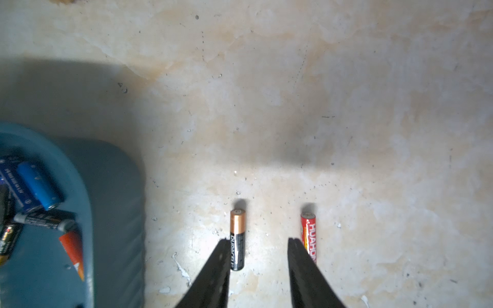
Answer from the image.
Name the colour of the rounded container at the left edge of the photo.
The container is a muted blue-grey teal.
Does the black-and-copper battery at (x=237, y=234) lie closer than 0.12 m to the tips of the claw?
yes
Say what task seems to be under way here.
Collecting batteries into a container
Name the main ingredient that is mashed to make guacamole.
Avocado
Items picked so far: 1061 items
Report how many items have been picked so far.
1061 items
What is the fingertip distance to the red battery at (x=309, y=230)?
0.075 m
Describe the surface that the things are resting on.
They are on a pale beige, mottled surface that looks like stone or tile.
